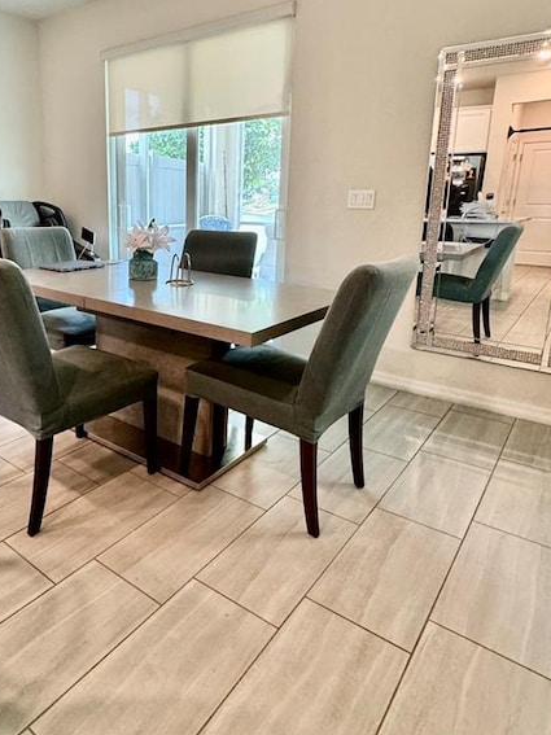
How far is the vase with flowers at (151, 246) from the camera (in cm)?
221.1
